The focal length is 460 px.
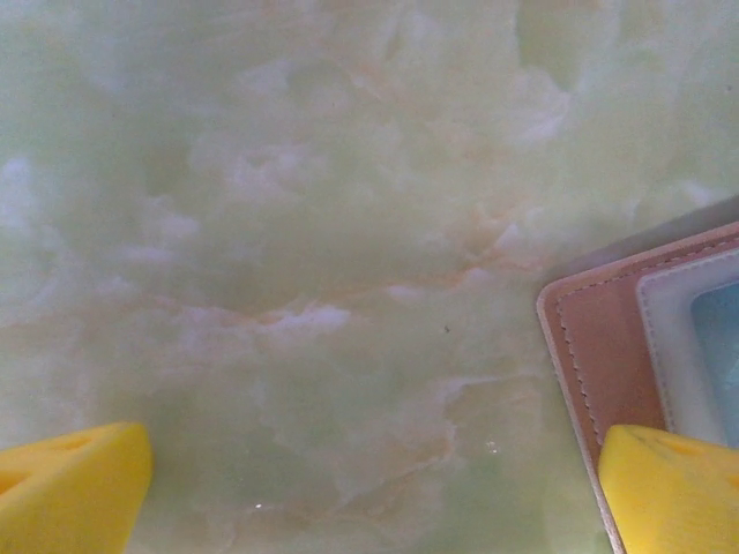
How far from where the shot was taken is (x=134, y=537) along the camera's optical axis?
0.10 m

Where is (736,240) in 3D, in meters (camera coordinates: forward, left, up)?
(0.093, -0.076, 0.007)

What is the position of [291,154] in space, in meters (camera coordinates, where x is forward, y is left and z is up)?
(0.090, 0.016, 0.024)

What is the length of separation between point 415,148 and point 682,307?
6.5 cm

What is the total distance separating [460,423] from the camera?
9.6 cm

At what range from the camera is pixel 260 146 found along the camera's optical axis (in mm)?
90

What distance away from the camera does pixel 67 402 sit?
94mm

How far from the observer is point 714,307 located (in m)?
0.09

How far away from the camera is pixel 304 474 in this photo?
0.316 feet

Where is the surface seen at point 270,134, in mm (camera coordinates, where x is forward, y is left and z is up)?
(90, 20, 28)

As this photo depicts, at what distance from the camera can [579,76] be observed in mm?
90

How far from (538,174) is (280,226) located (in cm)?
5.3

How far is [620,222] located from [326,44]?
0.227 ft

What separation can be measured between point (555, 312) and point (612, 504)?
0.04 m

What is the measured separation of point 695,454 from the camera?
75 mm

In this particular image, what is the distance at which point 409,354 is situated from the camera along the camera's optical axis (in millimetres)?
94

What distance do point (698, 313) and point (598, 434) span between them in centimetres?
3.3

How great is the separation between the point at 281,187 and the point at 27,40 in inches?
2.23
